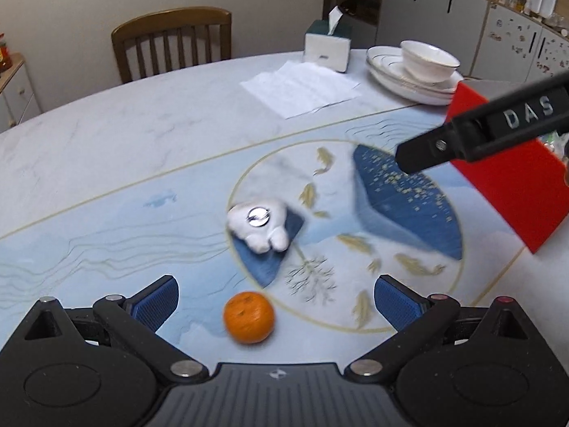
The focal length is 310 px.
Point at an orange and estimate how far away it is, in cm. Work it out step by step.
Position in the image: (248, 317)
Edges: (223, 324), (274, 311)
Span in pixels = √((274 − 223)² + (324 − 311)²) = 53 px
True span ≈ 3.5 cm
Depth = focal length × true span / span in pixels = 310 × 3.5 / 53 = 20.5 cm
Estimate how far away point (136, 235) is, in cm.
26.7
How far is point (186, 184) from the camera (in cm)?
31.6
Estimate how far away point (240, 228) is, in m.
0.25
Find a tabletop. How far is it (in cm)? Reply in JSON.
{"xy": [116, 161], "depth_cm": 34.1}
